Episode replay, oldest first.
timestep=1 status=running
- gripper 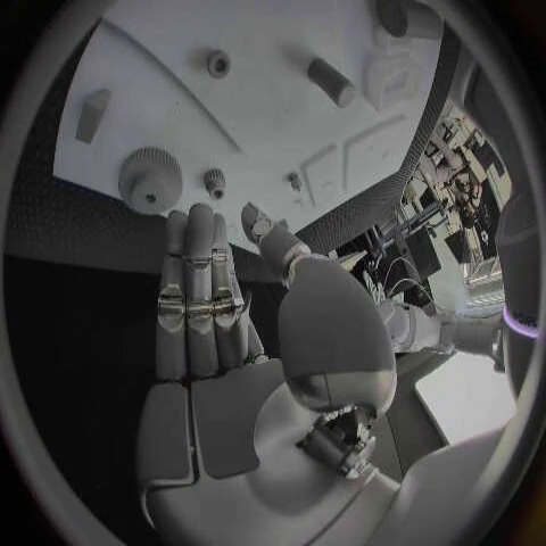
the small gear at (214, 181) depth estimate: 132 millimeters
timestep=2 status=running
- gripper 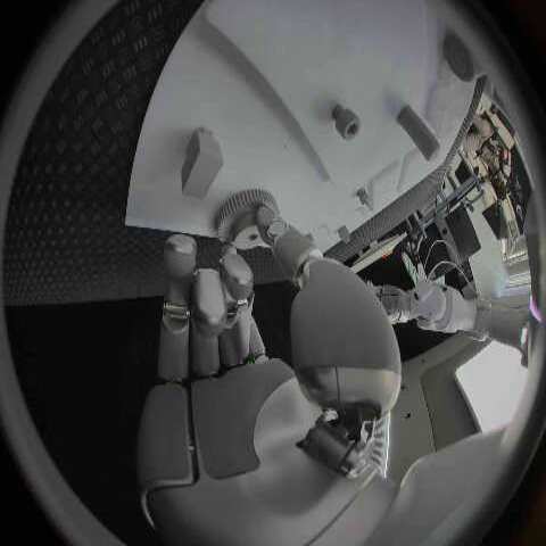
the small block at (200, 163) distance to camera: 55 millimeters
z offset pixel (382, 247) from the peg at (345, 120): 1036 millimeters
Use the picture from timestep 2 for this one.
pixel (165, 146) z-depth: 60 millimeters
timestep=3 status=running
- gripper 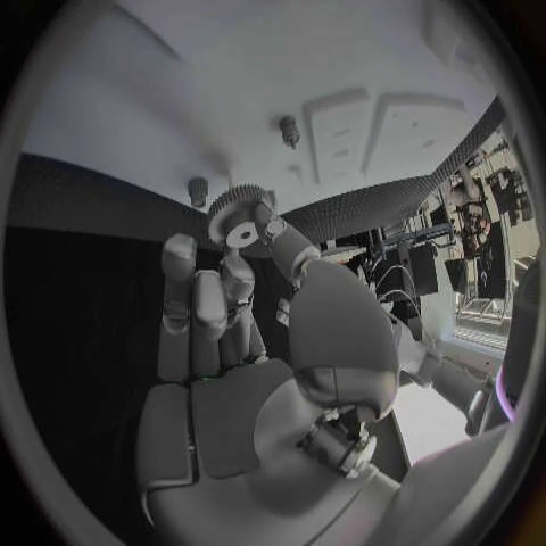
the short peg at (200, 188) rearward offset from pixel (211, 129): 46 millimeters
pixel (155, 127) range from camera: 70 millimeters
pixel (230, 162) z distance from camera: 131 millimeters
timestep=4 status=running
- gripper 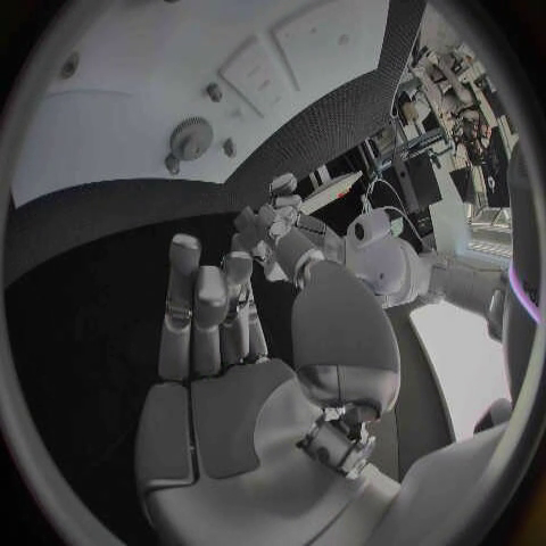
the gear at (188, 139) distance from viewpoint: 152 millimeters
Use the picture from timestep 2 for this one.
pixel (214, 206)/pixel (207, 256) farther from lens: pixel (207, 256)
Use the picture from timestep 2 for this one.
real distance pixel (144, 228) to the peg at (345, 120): 153 millimeters
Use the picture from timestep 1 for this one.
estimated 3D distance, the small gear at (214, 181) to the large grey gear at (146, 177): 63 millimeters
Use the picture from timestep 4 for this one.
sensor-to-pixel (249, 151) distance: 278 millimeters
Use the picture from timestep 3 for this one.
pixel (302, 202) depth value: 249 millimeters
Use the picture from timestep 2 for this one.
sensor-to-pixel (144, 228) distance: 100 millimeters
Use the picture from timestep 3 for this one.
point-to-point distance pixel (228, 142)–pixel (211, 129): 19 millimeters
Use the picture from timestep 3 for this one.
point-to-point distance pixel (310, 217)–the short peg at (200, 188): 261 millimeters
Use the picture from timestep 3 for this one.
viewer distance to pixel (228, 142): 108 millimeters
